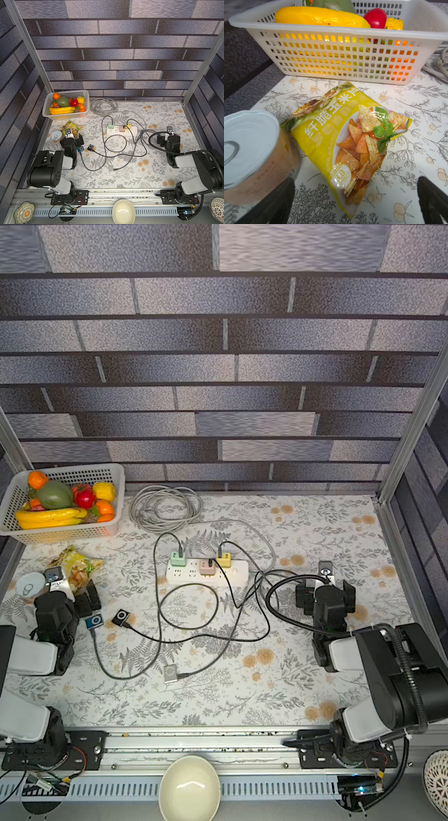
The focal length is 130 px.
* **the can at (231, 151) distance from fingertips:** 10 cm
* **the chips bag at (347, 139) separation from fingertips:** 5 cm
